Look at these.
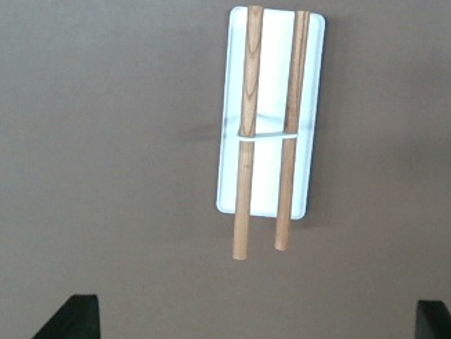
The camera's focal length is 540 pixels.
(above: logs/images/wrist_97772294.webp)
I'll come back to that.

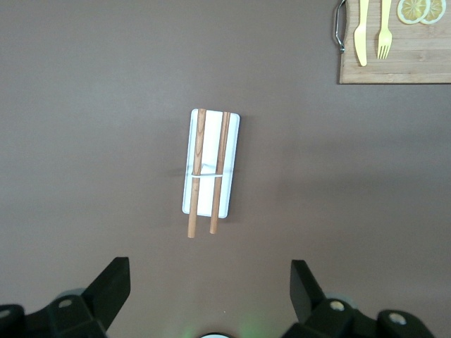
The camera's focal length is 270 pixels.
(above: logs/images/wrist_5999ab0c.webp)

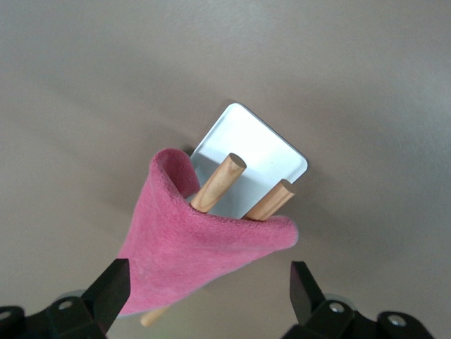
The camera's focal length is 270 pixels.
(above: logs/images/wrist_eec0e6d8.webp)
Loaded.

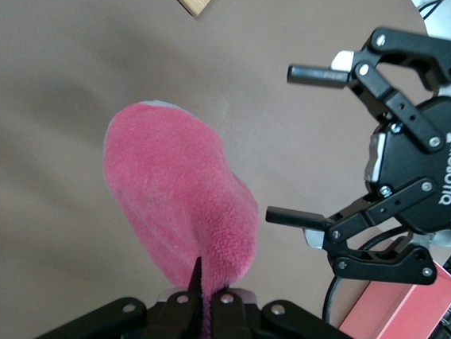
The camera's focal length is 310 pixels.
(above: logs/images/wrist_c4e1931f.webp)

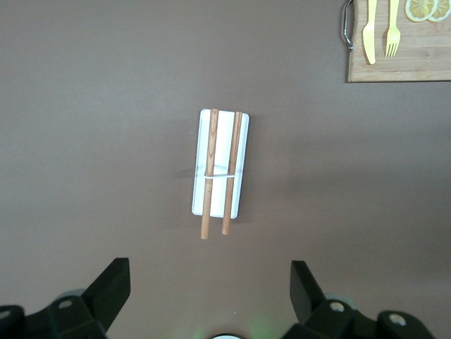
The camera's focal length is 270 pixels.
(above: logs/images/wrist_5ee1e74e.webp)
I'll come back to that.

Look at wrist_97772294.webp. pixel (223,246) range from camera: 67.1 cm
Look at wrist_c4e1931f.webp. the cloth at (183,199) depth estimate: 16.4 cm
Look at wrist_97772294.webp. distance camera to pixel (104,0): 60.8 cm
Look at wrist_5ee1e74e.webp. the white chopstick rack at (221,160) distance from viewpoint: 54.7 cm
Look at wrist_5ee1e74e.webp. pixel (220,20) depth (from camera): 56.1 cm
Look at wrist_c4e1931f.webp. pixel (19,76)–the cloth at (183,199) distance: 36.4 cm
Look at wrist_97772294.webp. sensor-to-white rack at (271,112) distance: 55.3 cm
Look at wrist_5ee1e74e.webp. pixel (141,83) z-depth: 58.6 cm
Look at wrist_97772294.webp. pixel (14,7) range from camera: 62.3 cm
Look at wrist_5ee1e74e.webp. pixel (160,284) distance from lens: 68.0 cm
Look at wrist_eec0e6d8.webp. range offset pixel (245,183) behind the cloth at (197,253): 10.4 cm
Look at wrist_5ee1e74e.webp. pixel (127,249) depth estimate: 66.2 cm
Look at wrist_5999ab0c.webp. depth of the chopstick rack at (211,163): 55.7 cm
